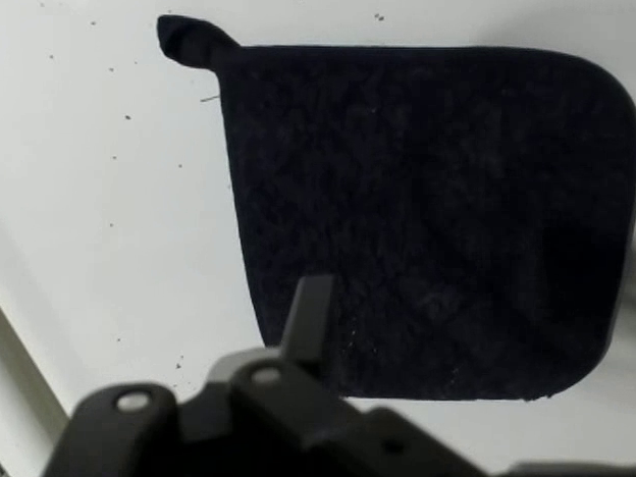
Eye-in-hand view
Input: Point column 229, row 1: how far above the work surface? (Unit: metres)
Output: 0.000 metres
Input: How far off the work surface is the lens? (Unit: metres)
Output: 0.270 metres
